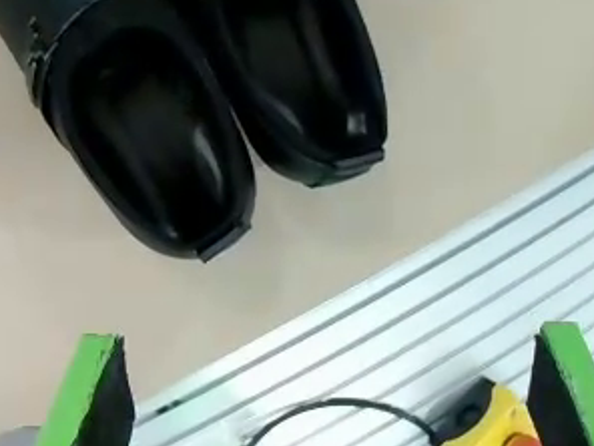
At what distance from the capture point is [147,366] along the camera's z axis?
415 mm

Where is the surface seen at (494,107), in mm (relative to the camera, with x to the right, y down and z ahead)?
(121, -70, 432)

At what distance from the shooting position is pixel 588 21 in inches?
17.10

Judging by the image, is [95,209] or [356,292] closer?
[95,209]

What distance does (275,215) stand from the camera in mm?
414

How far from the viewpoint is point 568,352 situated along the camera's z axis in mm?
124

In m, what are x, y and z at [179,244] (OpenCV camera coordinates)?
(-0.051, 0.010, 0.312)

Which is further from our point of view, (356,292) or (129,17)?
(356,292)

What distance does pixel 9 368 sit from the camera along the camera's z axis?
15.63 inches

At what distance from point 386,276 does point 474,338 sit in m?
0.11

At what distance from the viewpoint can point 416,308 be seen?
0.61 m

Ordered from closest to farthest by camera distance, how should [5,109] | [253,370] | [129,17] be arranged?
[129,17] → [5,109] → [253,370]

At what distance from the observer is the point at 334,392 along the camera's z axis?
0.61 m

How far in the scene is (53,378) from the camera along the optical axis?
0.41 metres

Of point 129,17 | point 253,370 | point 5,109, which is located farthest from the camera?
point 253,370

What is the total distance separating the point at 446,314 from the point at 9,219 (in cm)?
38.1

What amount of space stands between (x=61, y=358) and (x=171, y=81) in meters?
0.19

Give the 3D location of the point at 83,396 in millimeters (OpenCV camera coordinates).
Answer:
(-37, 30, 119)

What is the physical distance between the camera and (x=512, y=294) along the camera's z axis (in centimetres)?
62.9

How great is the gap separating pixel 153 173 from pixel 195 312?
0.429 feet

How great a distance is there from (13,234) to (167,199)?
0.406ft

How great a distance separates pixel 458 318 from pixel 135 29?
43.3 cm

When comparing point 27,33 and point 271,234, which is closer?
point 27,33
